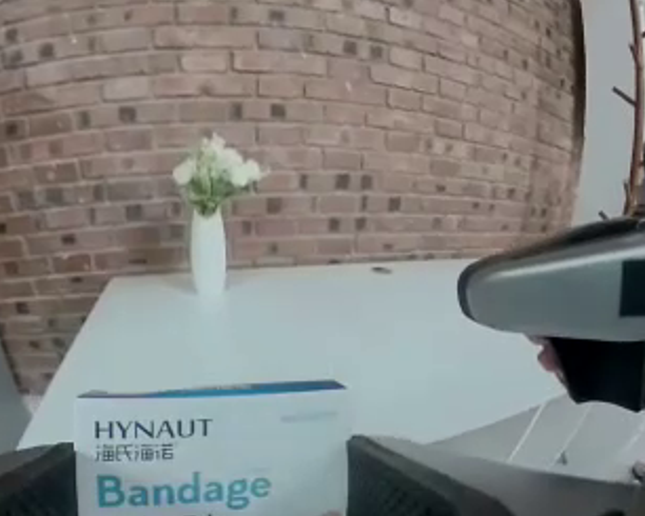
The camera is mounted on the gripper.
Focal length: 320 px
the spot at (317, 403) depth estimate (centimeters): 9.2
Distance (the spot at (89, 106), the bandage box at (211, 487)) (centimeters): 83.2
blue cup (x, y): Not visible.
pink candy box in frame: No.
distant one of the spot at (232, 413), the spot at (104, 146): spot at (104, 146)
